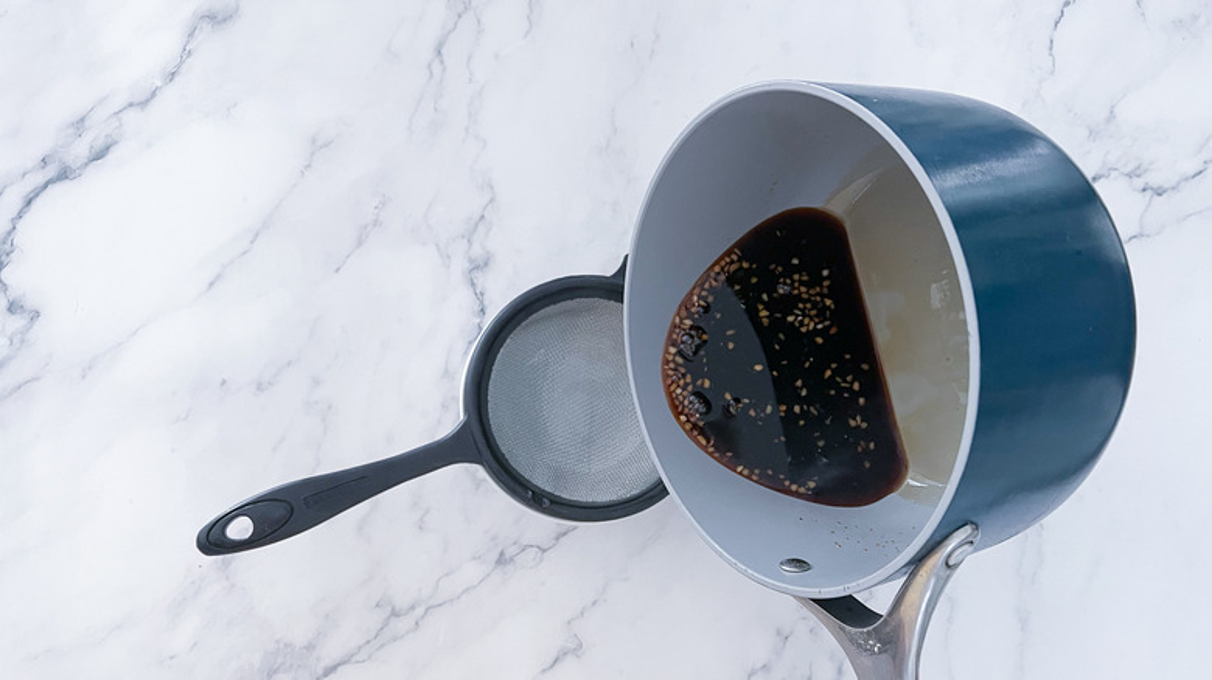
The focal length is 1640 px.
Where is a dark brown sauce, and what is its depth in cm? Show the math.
Location: (787, 367)
Edge pixels: (746, 233), (830, 503)
Size in pixels = sqrt((830 - 746)^2 + (503 - 233)^2) = 283 px
Physical size: about 13.0 cm
Distance = focal length * physical size / size in pixels = 1640 * 13.0 / 283 = 75.3 cm
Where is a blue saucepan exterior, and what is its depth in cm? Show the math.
Location: (1024, 303)
Edge pixels: (984, 104), (1058, 502)
Size in pixels = sqrt((1058 - 984)^2 + (502 - 104)^2) = 405 px
Physical size: about 15.1 cm
Distance = focal length * physical size / size in pixels = 1640 * 15.1 / 405 = 61.1 cm
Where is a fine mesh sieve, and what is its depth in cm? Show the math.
Location: (505, 426)
Edge pixels: (202, 551), (626, 374)
Size in pixels = sqrt((626 - 202)^2 + (551 - 374)^2) = 459 px
Physical size: about 22.1 cm
Distance = focal length * physical size / size in pixels = 1640 * 22.1 / 459 = 79.0 cm
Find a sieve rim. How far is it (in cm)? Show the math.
Location: (485, 427)
Edge pixels: (529, 291), (560, 517)
Size in pixels = sqrt((560 - 529)^2 + (517 - 291)^2) = 228 px
Physical size: about 10.8 cm
Distance = focal length * physical size / size in pixels = 1640 * 10.8 / 228 = 77.7 cm
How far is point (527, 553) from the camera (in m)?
0.810
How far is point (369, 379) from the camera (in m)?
0.805
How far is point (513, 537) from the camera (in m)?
0.809
